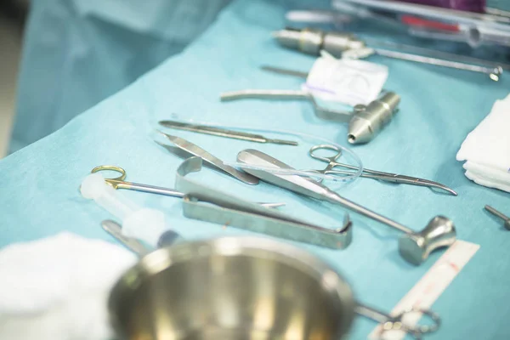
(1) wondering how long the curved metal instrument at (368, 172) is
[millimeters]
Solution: 145 mm.
